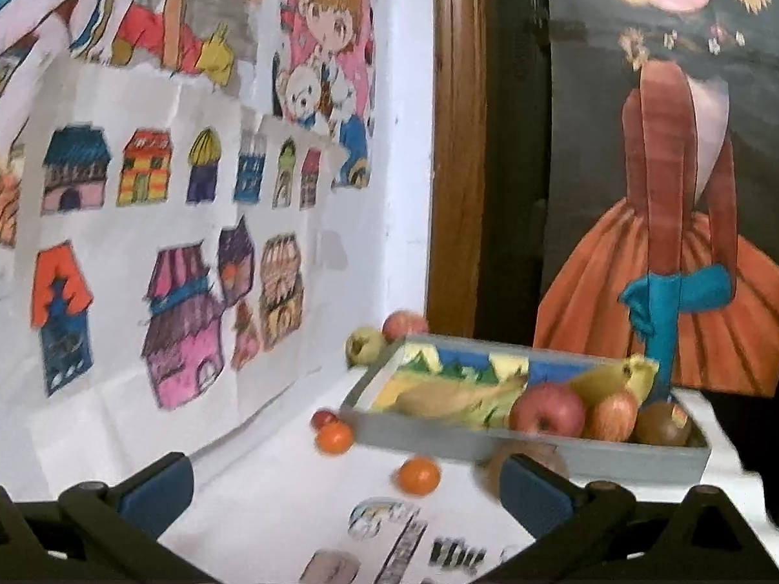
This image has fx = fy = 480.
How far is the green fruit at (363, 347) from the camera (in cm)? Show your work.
Physical span ≈ 5.3 cm
Edge pixels: (344, 347), (385, 347)
Span in pixels = 385 − 344 = 41 px
Depth = focal length × physical span ÷ span in pixels = 480 × 5.3 ÷ 41 = 62.0 cm
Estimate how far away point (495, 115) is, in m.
0.73
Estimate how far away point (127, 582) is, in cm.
6.0
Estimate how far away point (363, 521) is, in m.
0.33
